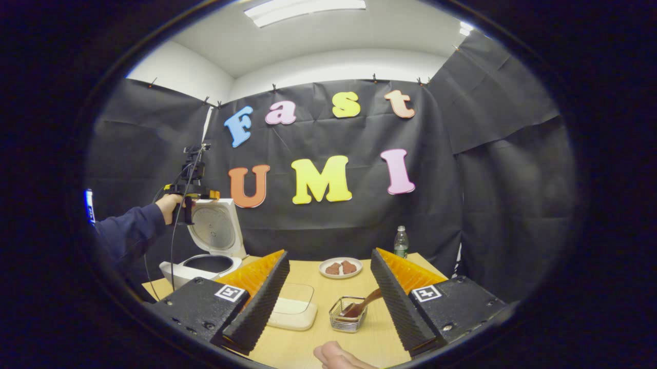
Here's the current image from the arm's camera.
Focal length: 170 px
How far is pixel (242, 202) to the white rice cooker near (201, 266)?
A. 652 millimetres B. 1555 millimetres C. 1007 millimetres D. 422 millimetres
A.
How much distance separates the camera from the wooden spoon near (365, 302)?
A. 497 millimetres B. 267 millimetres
B.
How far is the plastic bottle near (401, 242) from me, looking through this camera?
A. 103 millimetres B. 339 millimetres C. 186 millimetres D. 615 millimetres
D.
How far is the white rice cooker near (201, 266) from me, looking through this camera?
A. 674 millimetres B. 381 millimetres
B.
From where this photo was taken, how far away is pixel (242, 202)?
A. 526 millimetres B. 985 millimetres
B.
